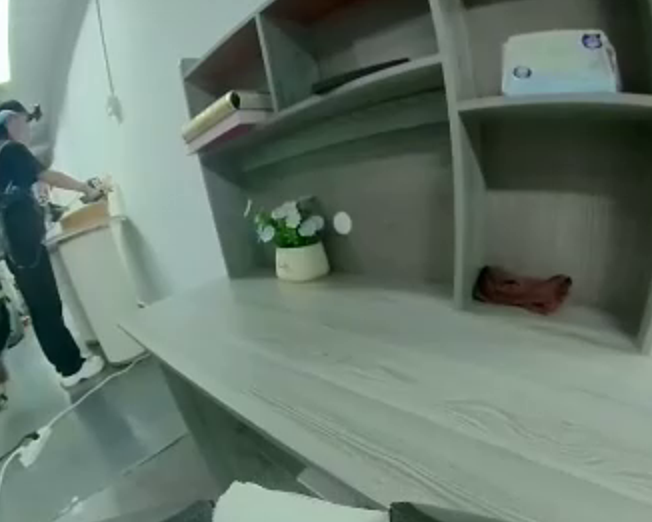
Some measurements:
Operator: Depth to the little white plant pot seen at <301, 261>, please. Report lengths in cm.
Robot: 65.0cm.
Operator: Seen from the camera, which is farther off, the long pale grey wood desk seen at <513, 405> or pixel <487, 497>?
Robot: The long pale grey wood desk seen at <513, 405>.
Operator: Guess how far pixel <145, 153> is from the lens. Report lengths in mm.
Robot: 1206mm.
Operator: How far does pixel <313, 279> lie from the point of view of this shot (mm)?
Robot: 655mm.
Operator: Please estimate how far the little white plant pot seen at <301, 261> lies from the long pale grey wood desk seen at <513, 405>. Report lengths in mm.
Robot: 502mm.
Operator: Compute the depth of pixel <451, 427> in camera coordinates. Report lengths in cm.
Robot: 19.7cm.
